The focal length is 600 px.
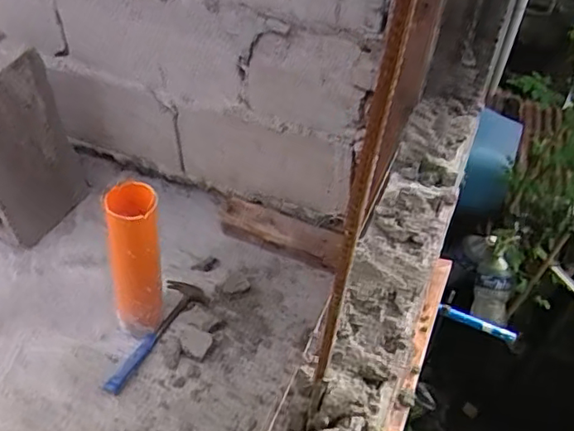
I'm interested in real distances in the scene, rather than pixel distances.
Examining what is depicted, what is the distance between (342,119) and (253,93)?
0.595ft

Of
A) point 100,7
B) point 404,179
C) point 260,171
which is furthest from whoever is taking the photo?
point 260,171

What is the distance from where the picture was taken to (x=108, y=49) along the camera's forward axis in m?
1.243

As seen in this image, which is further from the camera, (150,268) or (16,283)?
(16,283)

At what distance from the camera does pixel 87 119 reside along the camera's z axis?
1.412 meters

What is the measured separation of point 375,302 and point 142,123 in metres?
0.854

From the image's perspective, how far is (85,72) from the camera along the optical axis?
1318 millimetres

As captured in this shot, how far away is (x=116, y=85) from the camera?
1301 mm

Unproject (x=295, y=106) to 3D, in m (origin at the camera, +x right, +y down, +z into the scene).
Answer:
(0.016, -0.205, 1.133)

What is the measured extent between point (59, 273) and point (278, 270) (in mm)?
458

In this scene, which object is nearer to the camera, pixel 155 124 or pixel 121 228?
pixel 121 228

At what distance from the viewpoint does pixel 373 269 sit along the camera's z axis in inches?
27.18

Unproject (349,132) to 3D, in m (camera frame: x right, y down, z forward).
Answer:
(0.118, -0.156, 1.126)

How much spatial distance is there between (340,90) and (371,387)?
0.612m

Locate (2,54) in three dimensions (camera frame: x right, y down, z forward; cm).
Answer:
(-51.7, -29.3, 109.5)

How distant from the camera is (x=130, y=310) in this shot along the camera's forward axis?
42.52 inches

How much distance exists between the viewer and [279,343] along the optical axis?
3.852 feet

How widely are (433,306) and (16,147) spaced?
2.922 feet

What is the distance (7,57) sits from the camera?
109.4cm

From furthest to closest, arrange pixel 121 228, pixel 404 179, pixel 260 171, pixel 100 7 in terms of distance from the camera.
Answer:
pixel 260 171 > pixel 100 7 > pixel 121 228 > pixel 404 179

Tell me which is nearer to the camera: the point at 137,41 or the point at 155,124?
the point at 137,41

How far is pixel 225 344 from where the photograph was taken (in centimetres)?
115.2

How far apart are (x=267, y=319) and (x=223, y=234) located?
0.240m
